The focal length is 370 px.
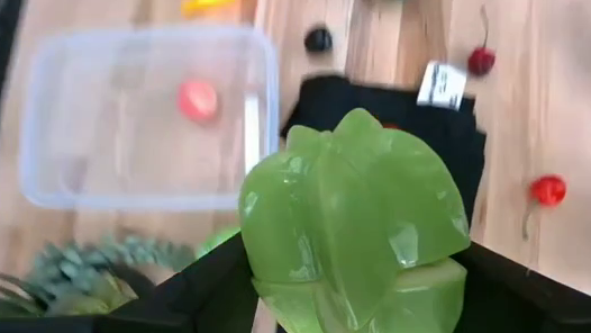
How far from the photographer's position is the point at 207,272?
0.244 feet

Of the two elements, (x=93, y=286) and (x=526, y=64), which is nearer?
(x=93, y=286)

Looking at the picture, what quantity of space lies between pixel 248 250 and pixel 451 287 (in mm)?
47

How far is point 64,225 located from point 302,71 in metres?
0.25

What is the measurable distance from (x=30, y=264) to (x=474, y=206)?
0.39 m

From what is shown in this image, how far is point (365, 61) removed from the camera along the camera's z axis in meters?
0.32

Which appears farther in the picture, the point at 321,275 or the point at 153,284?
the point at 153,284

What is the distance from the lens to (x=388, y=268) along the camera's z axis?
7.8 centimetres

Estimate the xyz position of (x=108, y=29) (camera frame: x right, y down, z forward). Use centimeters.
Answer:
(-17.6, -12.9, 35.5)

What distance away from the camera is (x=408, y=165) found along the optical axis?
0.265ft

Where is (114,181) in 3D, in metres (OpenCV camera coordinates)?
(-0.161, 0.014, 0.331)

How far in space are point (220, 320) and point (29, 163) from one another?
9.61 inches

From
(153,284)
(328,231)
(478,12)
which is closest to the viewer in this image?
(328,231)

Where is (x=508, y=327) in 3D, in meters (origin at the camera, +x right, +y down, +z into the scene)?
(0.039, 0.030, 0.063)

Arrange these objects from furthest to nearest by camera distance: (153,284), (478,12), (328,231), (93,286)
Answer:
(478,12)
(153,284)
(93,286)
(328,231)

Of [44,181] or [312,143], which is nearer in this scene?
[312,143]

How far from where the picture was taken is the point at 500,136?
0.30 meters

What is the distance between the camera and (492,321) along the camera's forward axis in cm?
6.8

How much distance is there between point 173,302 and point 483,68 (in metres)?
0.32

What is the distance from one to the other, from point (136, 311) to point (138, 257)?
274mm

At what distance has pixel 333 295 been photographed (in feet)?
0.26

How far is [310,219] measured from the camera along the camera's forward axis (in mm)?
80

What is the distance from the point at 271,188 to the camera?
0.09 m
